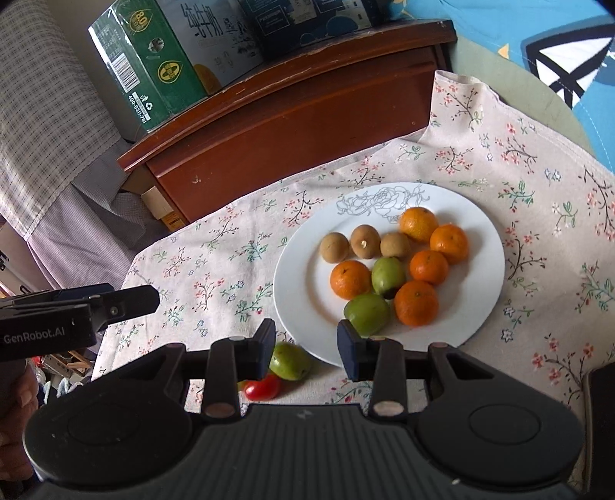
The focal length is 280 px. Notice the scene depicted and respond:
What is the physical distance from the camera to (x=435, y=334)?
17.5 centimetres

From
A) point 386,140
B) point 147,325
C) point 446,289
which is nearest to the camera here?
point 446,289

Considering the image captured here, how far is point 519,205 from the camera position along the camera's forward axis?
0.709 ft

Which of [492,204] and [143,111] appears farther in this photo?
[143,111]

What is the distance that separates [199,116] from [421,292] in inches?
12.36

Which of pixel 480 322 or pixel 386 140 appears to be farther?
pixel 386 140

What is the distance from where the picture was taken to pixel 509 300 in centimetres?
16.9

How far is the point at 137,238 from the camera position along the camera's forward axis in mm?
571

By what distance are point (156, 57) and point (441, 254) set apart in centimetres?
37.2

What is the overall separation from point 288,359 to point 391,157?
278mm

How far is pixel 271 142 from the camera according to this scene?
35.5 cm

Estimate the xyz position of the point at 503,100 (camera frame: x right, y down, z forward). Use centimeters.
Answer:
(20.2, -16.0, 20.3)

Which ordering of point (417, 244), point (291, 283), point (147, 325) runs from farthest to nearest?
point (147, 325), point (291, 283), point (417, 244)

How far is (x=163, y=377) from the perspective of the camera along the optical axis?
66 millimetres

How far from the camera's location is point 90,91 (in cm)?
48.3

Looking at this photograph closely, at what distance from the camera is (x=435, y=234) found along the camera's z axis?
21.1cm

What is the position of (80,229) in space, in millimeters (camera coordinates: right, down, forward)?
(-485, -64, 481)

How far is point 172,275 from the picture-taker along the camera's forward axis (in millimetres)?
376

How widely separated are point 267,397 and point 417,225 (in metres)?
0.181

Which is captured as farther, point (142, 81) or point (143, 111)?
point (143, 111)

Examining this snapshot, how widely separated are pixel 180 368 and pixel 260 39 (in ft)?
2.017

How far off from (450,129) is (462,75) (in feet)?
0.253

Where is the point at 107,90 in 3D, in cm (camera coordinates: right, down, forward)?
(-53.2, -45.6, 54.1)
